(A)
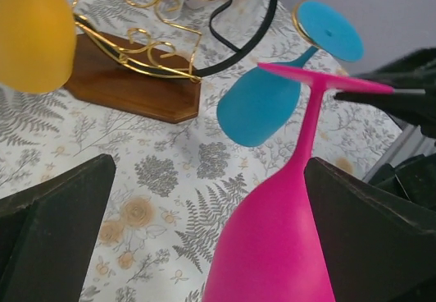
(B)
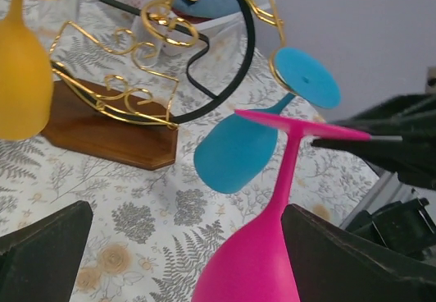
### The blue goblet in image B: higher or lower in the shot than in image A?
lower

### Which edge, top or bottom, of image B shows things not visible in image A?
top

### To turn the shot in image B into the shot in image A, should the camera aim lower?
yes

